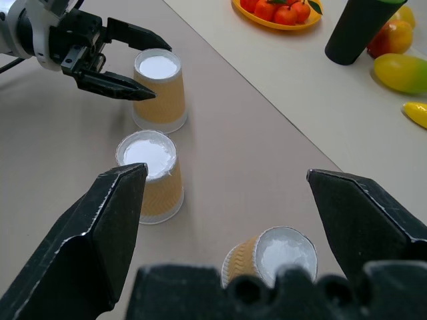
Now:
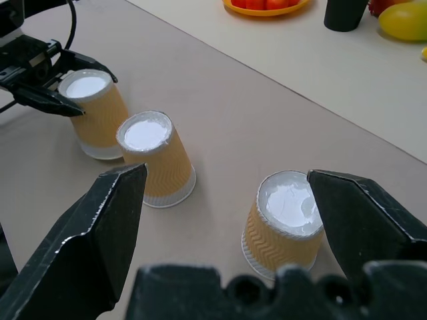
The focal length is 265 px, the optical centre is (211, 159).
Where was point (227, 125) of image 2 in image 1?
[220, 143]
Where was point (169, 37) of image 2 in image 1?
[169, 25]
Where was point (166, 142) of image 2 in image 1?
[169, 173]
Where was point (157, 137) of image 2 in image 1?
[158, 163]
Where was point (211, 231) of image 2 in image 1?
[194, 256]
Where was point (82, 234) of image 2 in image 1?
on the gripper
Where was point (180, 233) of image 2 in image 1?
[163, 254]
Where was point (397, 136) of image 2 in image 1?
hidden
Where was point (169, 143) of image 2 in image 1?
[171, 173]
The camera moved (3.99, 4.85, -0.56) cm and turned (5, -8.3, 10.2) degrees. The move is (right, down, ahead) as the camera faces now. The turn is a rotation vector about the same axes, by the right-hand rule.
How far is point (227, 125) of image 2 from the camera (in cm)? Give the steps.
Match in image 1: (220, 143)
Lens distortion: small
Corrected for the turn = (220, 143) rotated by (-5, 8.3, -10.2) degrees = (258, 161)
Disparity in y = 161 − 125 = 36 px
Pixels from centre = 161 − 159 = 2 px
Depth = (focal length × move down − pixels from centre × move ahead) ÷ disparity = (265 × 4.85 − 2 × (-0.56)) ÷ 36 = (1285.25 − (-1.12)) ÷ 36 = 1286.37 ÷ 36 = 35.7 cm
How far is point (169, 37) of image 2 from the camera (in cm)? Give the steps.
Match in image 1: (169, 25)
Lens distortion: small
Corrected for the turn = (169, 25) rotated by (-5, 8.3, -10.2) degrees = (189, 60)
Disparity in y = 60 − 37 = 23 px
Pixels from centre = 60 − 159 = -99 px
Depth = (focal length × move down − pixels from centre × move ahead) ÷ disparity = (265 × 4.85 − (-99) × (-0.56)) ÷ 23 = (1285.25 − 55.44) ÷ 23 = 1229.81 ÷ 23 = 53.5 cm
